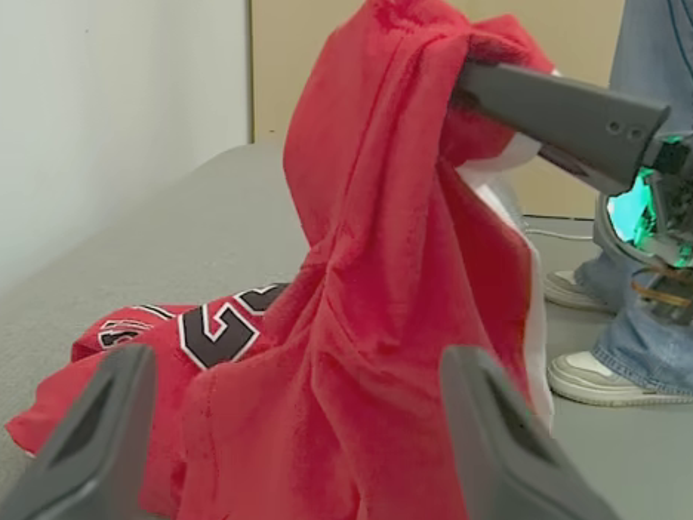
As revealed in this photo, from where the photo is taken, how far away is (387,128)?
22.2 centimetres

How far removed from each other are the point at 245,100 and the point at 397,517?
1.834m

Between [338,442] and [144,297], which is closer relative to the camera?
[338,442]

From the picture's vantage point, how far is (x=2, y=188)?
1.065 metres

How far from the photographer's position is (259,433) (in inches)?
10.96

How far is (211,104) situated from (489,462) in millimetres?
1765

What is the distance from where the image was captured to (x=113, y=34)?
129.9 cm

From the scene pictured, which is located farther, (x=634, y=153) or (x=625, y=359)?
(x=625, y=359)

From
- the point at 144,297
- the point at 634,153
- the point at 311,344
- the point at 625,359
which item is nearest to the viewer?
the point at 634,153

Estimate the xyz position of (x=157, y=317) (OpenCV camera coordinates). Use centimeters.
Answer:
(-12.7, 4.0, 48.6)

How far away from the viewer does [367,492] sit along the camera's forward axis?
24.2 cm

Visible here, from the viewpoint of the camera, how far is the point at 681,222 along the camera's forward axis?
0.710 feet

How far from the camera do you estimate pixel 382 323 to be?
9.08 inches

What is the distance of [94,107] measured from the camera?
4.178 ft

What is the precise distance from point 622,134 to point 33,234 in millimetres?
1108

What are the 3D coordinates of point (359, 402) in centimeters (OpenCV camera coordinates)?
(0.4, 4.7, 23.7)

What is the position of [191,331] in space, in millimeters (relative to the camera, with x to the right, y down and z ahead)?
(-92, 43, 431)

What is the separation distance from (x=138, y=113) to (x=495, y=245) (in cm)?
130.6

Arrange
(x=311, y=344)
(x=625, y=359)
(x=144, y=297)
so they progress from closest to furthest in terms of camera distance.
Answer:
(x=311, y=344) < (x=144, y=297) < (x=625, y=359)

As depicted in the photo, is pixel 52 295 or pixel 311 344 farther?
pixel 52 295

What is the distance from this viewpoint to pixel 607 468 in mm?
1008

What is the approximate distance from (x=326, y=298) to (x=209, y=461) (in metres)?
0.102

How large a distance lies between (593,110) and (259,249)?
0.594 meters
